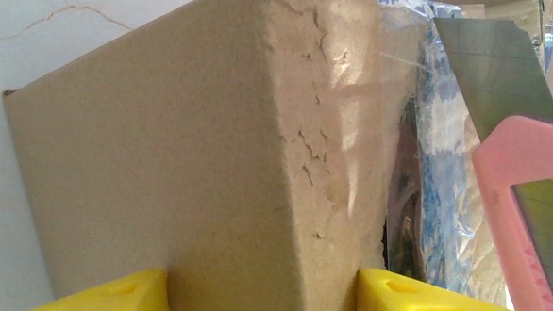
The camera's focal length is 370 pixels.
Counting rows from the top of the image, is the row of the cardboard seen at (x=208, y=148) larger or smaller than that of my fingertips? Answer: Smaller
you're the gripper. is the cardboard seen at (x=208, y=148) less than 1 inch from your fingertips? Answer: No
